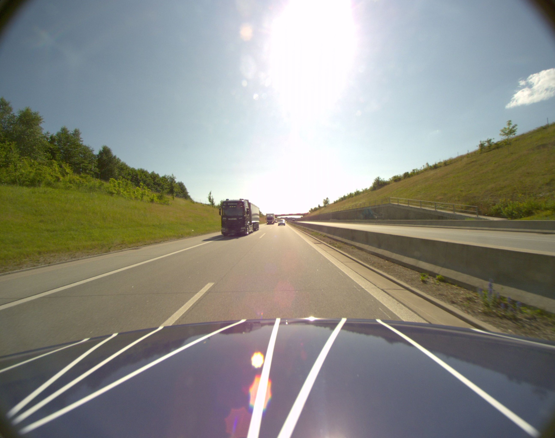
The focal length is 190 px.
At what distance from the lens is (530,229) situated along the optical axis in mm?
12954

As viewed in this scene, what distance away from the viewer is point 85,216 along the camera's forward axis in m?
15.5

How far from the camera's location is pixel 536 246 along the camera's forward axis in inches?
322

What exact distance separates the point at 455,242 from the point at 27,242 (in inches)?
830

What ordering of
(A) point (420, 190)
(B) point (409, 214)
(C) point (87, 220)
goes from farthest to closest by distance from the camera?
(A) point (420, 190)
(B) point (409, 214)
(C) point (87, 220)

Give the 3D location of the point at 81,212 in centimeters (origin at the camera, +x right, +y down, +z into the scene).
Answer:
(-1588, -72, 1566)

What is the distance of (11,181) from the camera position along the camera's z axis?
50.3ft

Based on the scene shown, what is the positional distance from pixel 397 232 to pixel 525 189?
47.3 feet

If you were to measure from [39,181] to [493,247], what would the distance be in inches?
1217

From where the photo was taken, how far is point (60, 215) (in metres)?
13.9

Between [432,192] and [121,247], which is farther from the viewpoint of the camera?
[432,192]

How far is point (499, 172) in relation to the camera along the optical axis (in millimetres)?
25828

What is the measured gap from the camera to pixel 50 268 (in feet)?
26.4

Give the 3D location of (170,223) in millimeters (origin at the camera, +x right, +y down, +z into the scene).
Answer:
(-13302, 253, 24107)

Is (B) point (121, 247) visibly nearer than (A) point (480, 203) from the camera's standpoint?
Yes

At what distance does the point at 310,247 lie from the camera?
36.0 feet

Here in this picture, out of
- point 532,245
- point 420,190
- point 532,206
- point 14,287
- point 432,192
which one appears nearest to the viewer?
point 14,287

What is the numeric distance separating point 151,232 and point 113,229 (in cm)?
289

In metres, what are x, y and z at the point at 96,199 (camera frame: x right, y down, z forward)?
(-19.25, -2.32, 20.62)

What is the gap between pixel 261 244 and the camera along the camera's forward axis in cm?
1307

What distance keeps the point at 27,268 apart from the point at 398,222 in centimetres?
3351

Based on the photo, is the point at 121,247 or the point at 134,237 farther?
the point at 134,237

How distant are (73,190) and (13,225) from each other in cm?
1203
